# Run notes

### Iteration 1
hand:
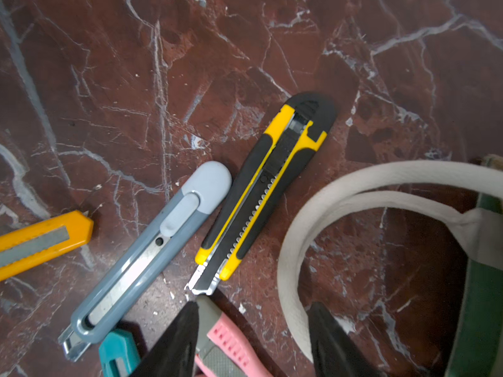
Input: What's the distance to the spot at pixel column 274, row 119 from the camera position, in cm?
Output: I'd say 15.0 centimeters.
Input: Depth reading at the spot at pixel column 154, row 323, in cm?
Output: I'd say 15.8 centimeters.
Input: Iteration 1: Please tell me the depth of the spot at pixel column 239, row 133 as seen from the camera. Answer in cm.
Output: 16.4 centimeters or so.
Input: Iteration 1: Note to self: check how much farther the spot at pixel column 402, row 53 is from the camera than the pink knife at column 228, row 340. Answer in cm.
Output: Something like 2.4 centimeters.

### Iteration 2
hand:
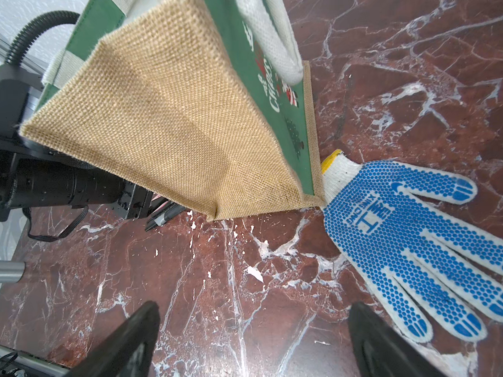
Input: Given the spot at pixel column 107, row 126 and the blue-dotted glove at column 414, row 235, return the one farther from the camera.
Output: The blue-dotted glove at column 414, row 235, by depth.
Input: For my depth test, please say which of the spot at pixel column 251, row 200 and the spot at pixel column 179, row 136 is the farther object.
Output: The more distant is the spot at pixel column 251, row 200.
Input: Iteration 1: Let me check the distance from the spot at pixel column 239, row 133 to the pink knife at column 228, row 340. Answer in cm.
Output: roughly 13.9 centimeters
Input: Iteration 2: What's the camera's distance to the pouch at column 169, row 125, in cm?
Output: Roughly 19.4 centimeters from the viewpoint.
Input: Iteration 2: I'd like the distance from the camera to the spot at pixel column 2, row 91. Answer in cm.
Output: Depth: 17.3 centimeters.
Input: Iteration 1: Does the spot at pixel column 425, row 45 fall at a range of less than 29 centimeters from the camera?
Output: Yes.
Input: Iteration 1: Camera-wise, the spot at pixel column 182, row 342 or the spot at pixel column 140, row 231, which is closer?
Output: Going with the spot at pixel column 182, row 342.
